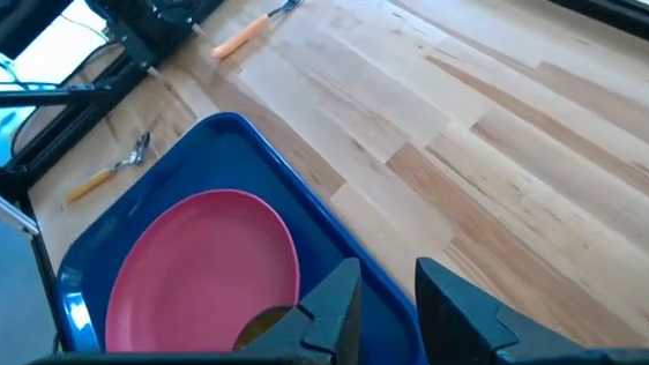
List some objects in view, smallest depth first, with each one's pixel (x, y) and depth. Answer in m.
pink plate: [213, 261], 0.465 m
wooden handled utensil: [141, 146], 0.600 m
wooden handled utensil: [222, 51], 0.612 m

